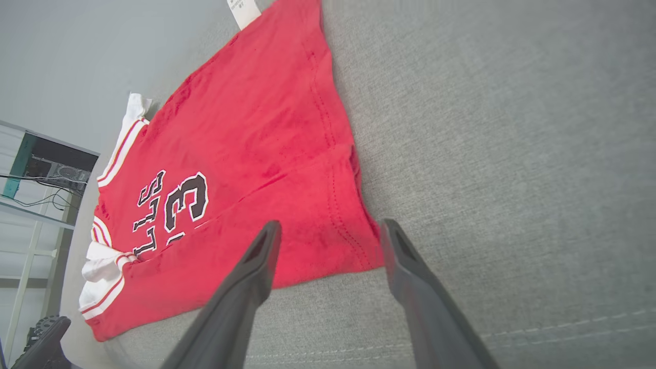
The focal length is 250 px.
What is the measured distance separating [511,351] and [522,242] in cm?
4.3

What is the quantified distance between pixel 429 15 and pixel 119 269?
362 millimetres

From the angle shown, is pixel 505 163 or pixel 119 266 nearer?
pixel 505 163

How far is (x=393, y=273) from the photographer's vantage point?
0.086m

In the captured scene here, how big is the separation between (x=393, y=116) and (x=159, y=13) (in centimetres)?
75.2

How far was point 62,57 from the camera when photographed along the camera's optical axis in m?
0.620

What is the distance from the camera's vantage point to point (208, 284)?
0.188 m

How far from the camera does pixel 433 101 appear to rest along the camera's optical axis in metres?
0.126

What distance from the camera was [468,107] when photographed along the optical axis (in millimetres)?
117

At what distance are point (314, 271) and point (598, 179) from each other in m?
0.129

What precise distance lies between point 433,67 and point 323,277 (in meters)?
0.127

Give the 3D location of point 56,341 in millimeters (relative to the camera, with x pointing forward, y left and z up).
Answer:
(276, 317, -160)

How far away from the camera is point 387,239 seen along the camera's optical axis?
0.095 meters

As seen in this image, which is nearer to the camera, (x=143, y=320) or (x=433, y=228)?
(x=433, y=228)

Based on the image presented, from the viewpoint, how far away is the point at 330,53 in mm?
168

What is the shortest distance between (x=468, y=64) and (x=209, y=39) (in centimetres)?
30.8

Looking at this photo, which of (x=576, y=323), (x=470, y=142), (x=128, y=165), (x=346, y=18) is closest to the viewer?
(x=576, y=323)

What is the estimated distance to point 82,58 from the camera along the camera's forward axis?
2.085 feet

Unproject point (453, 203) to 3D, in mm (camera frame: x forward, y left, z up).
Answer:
(114, -56, 1)

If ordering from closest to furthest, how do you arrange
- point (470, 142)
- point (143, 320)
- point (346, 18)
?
1. point (470, 142)
2. point (346, 18)
3. point (143, 320)

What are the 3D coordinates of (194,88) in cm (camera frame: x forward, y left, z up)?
(27.0, 14.4, 12.5)

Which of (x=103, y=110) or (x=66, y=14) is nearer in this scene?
(x=66, y=14)

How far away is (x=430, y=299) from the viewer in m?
0.068
